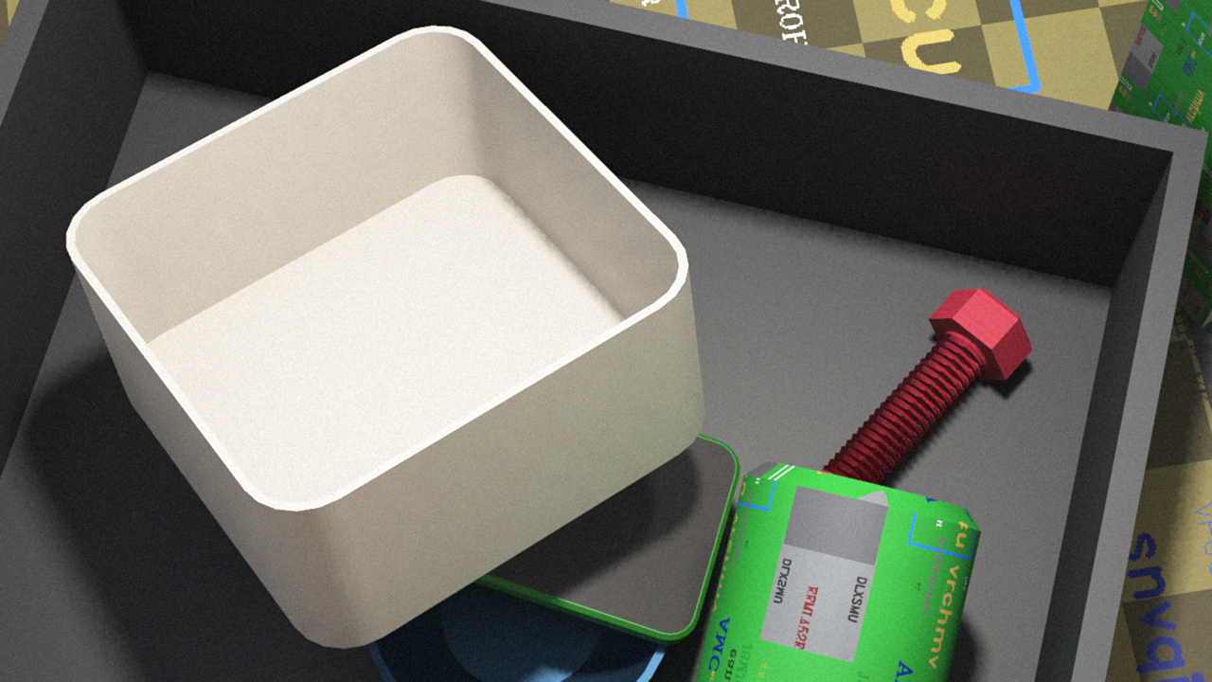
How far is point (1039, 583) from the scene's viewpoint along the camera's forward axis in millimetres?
868

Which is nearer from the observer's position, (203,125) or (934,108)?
(934,108)

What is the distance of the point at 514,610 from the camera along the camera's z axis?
2.837 ft

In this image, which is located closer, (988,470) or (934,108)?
(934,108)

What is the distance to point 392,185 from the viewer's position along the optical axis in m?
0.868

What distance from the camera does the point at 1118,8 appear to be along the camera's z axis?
95.5cm

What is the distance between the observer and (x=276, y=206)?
0.841m

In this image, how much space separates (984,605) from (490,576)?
0.180 meters

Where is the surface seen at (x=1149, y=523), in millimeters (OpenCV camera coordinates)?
(197, 66, 878)

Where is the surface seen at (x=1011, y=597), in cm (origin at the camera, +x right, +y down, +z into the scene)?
(14.5, 9.1, 86.7)

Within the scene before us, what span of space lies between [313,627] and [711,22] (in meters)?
0.323

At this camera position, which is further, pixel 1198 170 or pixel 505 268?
pixel 505 268

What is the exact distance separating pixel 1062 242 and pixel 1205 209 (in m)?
0.059

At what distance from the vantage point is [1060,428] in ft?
2.917

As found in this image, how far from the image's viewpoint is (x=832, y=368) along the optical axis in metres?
0.900

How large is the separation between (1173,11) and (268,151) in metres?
0.302

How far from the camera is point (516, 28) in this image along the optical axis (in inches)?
33.02
